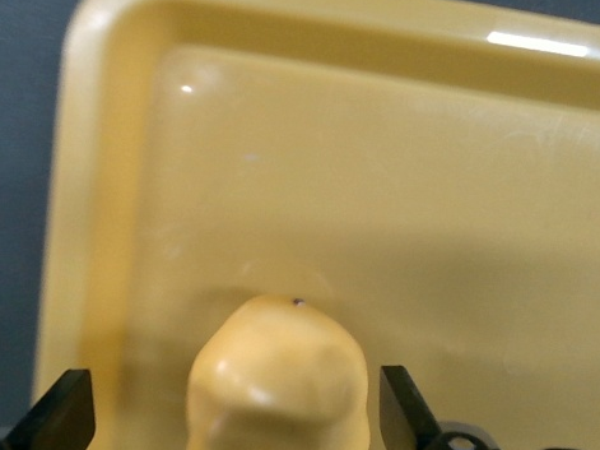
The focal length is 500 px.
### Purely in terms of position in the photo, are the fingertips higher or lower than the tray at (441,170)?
lower

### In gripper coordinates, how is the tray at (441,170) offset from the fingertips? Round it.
right 8 cm, then up 8 cm, then forward 5 cm

